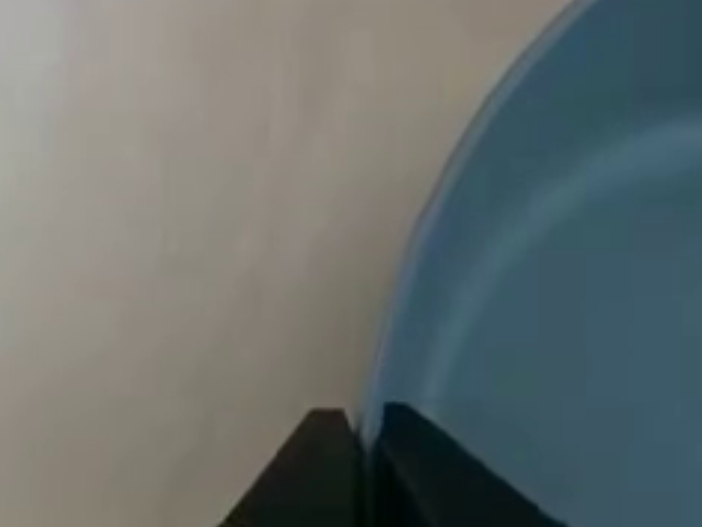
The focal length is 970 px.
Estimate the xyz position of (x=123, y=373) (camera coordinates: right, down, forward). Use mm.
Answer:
(-38, 18, 156)

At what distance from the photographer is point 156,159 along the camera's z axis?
0.164m

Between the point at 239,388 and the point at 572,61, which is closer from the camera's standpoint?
the point at 572,61

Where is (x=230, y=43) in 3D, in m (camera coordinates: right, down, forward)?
(-0.022, -0.039, 0.172)

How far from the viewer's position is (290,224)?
17.0 centimetres

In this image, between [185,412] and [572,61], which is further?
[185,412]

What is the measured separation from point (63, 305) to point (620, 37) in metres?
0.093

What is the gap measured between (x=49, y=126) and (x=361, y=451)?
9.6 cm

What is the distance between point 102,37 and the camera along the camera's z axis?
0.538 ft

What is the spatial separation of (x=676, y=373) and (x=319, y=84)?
7.8 cm

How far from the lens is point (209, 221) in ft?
0.542

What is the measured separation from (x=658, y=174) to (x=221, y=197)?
0.071 m

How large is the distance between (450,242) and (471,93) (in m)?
0.067

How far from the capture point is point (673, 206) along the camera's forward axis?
5.72 inches

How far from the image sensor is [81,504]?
5.93 inches

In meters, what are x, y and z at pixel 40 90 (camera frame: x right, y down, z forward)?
(-0.053, -0.029, 0.159)

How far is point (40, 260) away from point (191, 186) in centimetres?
2.9

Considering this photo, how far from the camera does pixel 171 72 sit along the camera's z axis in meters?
0.167

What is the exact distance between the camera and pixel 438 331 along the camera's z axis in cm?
13.2

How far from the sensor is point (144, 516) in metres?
0.154
